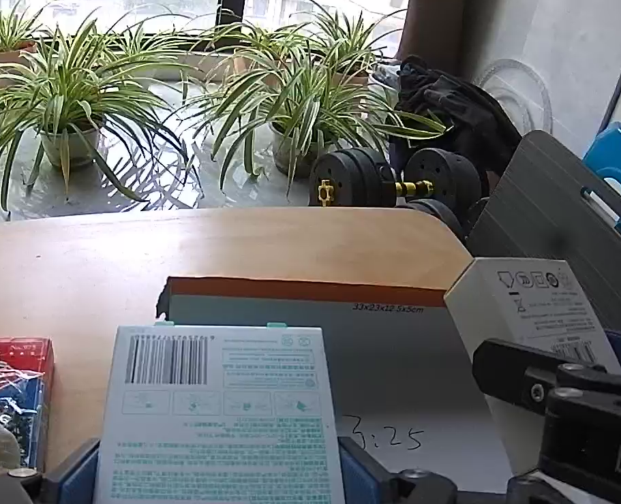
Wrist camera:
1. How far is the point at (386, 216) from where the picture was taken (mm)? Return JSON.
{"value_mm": 405}
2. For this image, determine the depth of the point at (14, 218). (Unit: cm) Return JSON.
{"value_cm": 91.0}
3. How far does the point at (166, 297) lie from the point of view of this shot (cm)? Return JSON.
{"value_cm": 22.4}
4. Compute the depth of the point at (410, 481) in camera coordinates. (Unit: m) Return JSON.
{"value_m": 0.100}
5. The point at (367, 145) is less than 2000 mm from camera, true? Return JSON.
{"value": true}
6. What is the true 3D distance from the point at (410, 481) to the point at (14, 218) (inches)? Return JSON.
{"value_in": 40.4}
